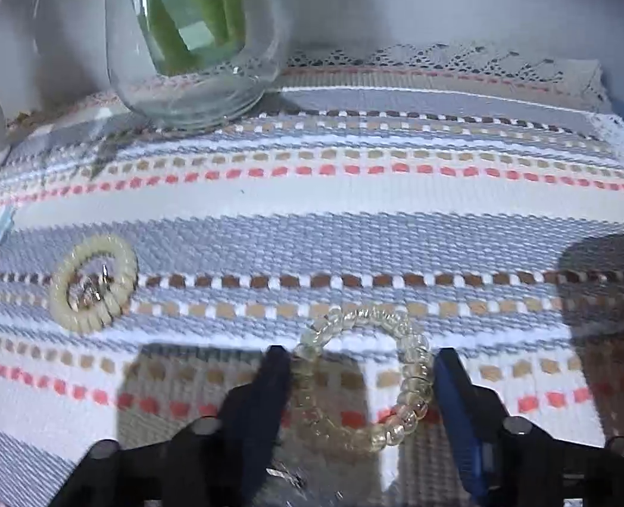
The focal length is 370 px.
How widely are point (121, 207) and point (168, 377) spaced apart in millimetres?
109

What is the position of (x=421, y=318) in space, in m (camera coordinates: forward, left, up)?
(0.134, -0.042, -0.025)

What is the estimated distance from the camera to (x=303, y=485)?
0.102 meters

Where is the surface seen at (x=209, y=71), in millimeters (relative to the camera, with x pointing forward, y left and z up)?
(214, 71, 119)

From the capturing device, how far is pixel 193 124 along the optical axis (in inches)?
8.87

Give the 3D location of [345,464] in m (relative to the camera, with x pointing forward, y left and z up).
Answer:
(0.105, -0.009, -0.069)

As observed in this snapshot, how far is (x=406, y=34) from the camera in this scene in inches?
10.03

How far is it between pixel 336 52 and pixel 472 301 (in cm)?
22.8

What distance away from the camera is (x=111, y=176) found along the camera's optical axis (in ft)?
0.684

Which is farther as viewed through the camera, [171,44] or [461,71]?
[461,71]

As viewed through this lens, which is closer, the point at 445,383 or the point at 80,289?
the point at 445,383

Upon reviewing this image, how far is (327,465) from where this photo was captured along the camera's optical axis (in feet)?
0.346

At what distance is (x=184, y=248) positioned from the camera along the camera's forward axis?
6.54 inches

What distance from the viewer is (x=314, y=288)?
147 millimetres

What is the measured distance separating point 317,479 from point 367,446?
0.020 meters

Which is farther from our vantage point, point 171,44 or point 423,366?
point 171,44

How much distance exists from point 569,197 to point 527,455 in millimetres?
165

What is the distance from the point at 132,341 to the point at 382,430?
10.6cm

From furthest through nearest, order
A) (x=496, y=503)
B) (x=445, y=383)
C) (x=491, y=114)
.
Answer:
(x=491, y=114), (x=445, y=383), (x=496, y=503)

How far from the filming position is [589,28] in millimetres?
205

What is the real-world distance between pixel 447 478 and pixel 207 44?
0.254 meters

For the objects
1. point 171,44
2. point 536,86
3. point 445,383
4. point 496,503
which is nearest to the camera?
point 496,503

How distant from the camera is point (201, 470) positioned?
62 millimetres
